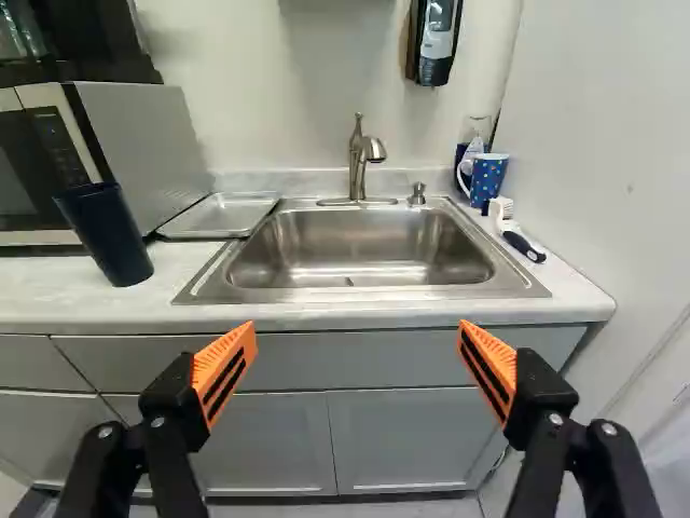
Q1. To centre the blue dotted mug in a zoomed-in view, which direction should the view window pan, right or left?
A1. Right.

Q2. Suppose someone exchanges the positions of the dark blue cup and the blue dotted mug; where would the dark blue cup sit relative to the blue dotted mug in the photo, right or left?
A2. Right.

